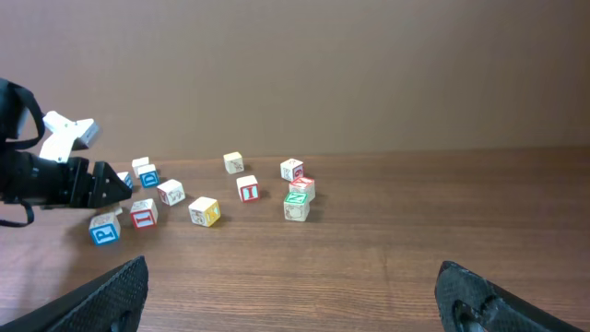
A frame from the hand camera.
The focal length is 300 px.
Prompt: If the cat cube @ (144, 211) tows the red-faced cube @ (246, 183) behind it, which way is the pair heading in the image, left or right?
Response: left

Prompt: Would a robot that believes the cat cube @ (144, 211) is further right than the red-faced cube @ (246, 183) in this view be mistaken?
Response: yes

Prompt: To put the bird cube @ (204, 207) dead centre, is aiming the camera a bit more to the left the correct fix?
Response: yes

